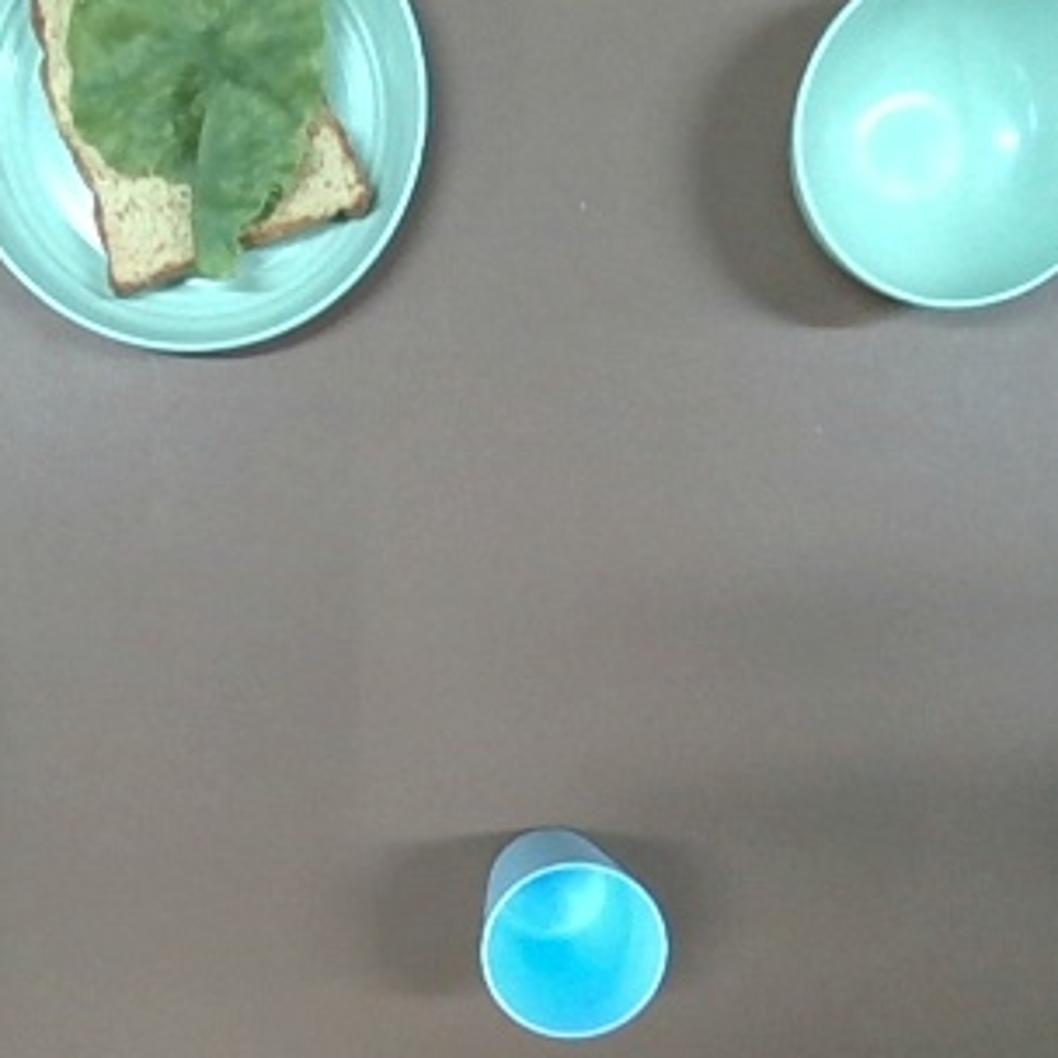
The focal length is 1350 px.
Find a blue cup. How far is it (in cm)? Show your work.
Location: (575, 934)
Opposite edges: (498, 1003), (626, 875)
Size in the image = √((626 - 498)² + (1003 - 875)²) = 181 px
True size ≈ 8.1 cm
Depth = focal length × true size / size in the image = 1350 × 8.1 / 181 = 60.4 cm
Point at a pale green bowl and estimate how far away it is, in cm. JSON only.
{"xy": [962, 137], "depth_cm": 56.8}
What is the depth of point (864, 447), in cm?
60.4
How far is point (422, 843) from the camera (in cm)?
63.6
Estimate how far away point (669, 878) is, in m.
0.641
